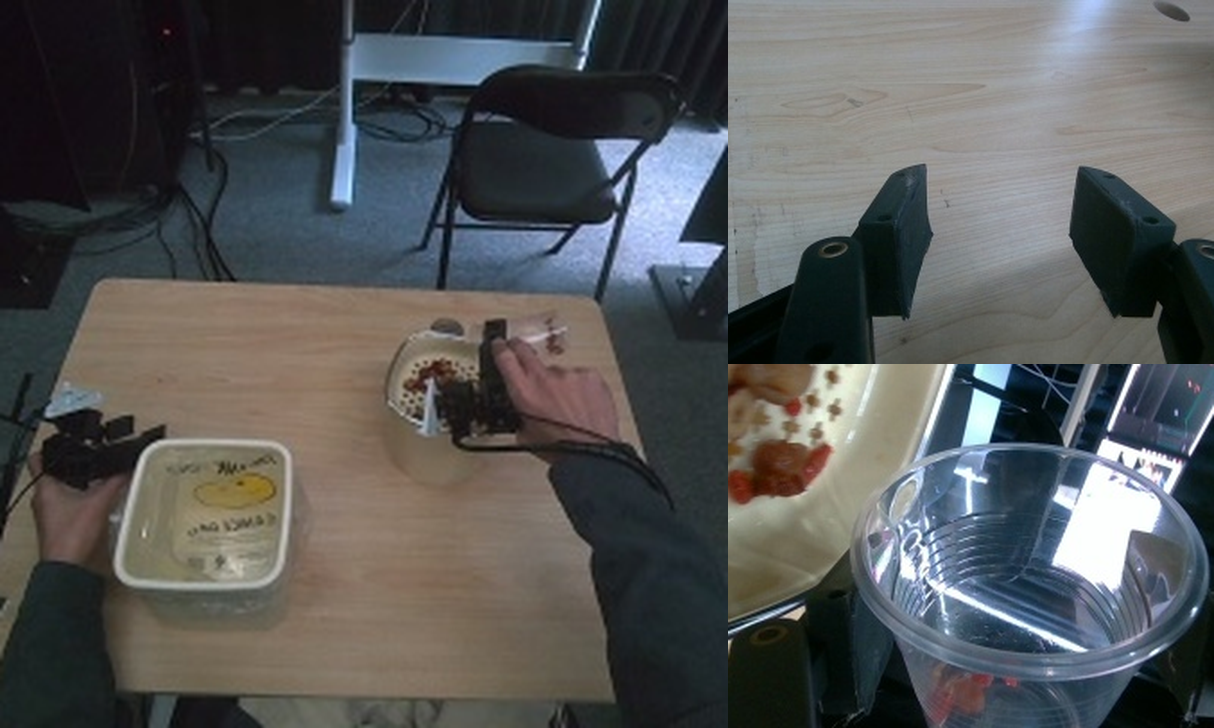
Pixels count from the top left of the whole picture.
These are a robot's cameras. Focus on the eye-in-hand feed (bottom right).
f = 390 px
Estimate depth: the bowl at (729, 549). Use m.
Its depth is about 0.102 m.

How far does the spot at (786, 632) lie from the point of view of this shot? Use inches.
2.7 in.

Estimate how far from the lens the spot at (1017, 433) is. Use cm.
Roughly 83.6 cm.

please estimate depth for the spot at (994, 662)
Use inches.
Roughly 2.4 in from the viewpoint.

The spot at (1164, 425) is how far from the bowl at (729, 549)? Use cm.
That's roughly 173.3 cm.

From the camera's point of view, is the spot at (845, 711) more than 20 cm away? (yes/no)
No

